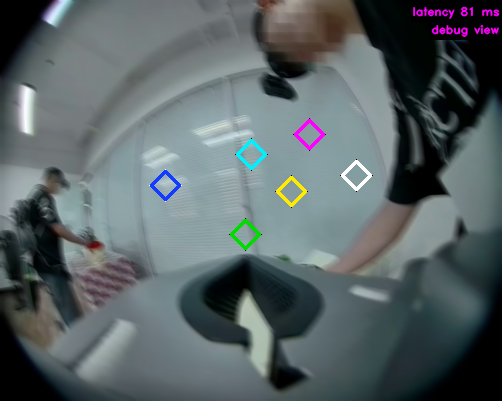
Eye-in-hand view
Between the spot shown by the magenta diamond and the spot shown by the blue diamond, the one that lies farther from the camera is the spot shown by the blue diamond.
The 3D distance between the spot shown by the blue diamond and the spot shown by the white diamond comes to 147.8 cm.
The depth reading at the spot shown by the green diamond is 76.2 cm.
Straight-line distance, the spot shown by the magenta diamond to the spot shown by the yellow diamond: 42.7 cm.
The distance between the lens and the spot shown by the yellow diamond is 72.9 cm.
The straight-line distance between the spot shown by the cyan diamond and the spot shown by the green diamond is 54.6 cm.
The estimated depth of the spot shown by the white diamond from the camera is 65.4 cm.
